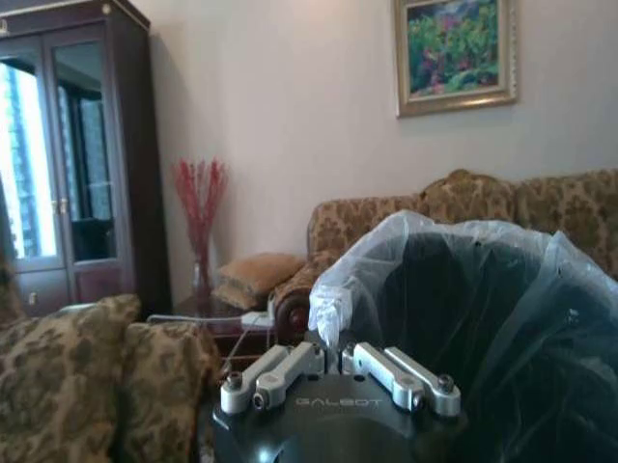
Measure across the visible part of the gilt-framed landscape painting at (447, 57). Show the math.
Actual size ≈ 77.9 cm
Endpoints: (397, 58), (515, 57)
Size in pixels = √((515 - 397)² + (58 - 57)²) = 118 px
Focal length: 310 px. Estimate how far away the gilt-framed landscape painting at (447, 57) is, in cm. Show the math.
Depth = focal length × actual size / size in pixels = 310 × 77.9 / 118 = 204.7 cm
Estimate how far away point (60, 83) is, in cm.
199.6
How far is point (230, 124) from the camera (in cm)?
230.4
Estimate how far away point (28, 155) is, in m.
2.062
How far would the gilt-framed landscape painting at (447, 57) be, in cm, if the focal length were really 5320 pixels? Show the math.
Depth = focal length × actual size / size in pixels = 5320 × 77.9 / 118 = 3512.1 cm
